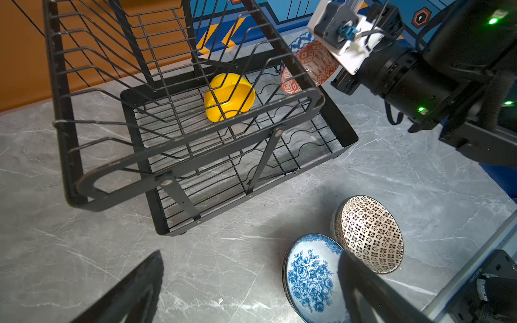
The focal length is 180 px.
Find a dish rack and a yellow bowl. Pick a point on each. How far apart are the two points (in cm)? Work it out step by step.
Dish rack: pixel (282, 127), depth ≈ 15.7 cm
Yellow bowl: pixel (223, 85), depth ≈ 33.5 cm
Gap across the image ≈ 12.8 cm
Depth gap = 33.5 − 15.7 = 17.8 cm
Distance = √(gap across the image² + depth gap²) = √(12.8² + 17.8²) = 21.9 cm
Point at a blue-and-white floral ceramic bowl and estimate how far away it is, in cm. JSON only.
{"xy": [311, 260], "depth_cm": 31.7}
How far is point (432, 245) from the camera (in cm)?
38.4
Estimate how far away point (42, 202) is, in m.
0.330
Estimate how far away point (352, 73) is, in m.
0.252
